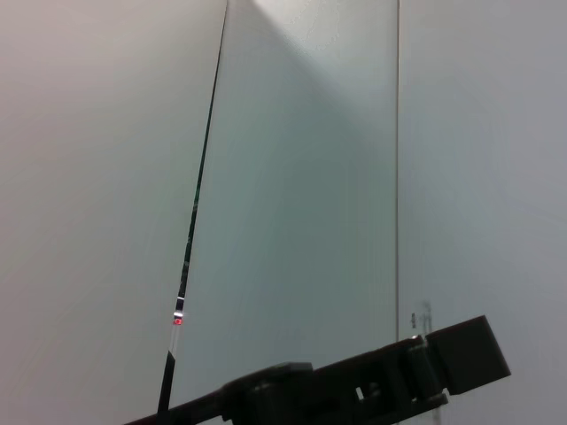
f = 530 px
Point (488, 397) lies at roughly 17.9 in from the camera.
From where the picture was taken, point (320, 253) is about 25.6 in away.
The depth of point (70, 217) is 29.5 in.
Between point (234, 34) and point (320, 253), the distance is 20.3 in.
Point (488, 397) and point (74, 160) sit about 24.2 in from each other.
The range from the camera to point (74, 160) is 30.4 in.
